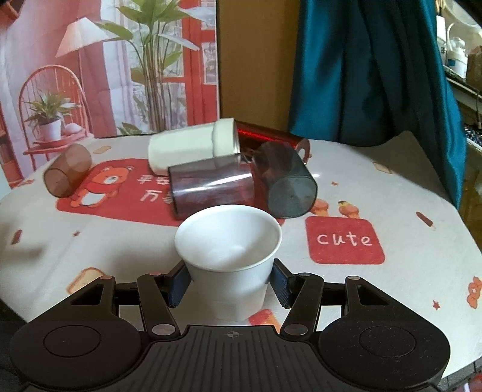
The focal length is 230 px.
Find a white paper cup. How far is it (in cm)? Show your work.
Pixel: (228, 245)
Opposite edges: (208, 306), (238, 205)
Apparent size = √((238 − 208)² + (306 − 205)²) = 105 px
Actual size ≈ 6.6 cm
Distance from the camera = focal length × actual size ÷ apparent size = 230 × 6.6 ÷ 105 = 14.5 cm
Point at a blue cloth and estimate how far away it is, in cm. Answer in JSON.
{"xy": [369, 79], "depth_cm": 33.3}
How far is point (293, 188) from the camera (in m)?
0.236
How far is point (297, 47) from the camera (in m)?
0.360
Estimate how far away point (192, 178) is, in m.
0.232
